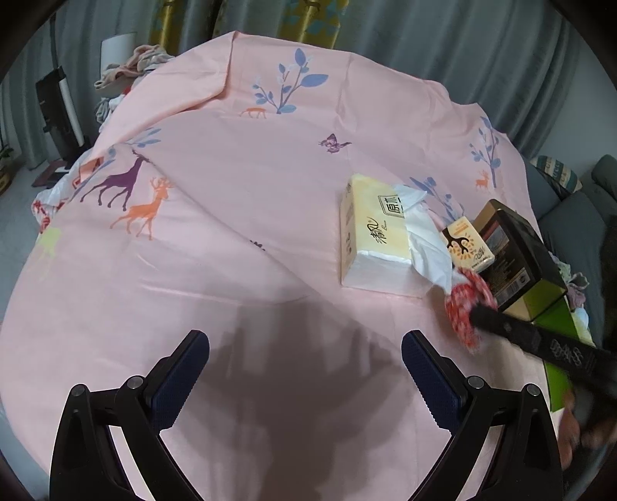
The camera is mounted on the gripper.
Input: What's the z-distance of point (304,427) from the camera?
Output: 13.0 centimetres
Input: depth of point (501,245)
Output: 23.0 centimetres
Input: So which is further, point (208,370) or point (391,128)?
Output: Point (391,128)
Input: What's the camera depth reading for point (461,255)?
Output: 25.6 centimetres
Input: Let me know the depth of point (252,163).
Output: 30.0 centimetres
Input: What depth would a depth sensor at the camera report for point (236,142)?
Output: 32.9 centimetres
Input: Measure how far point (208,370) and point (391,128) are from each other.
Output: 59.7 centimetres
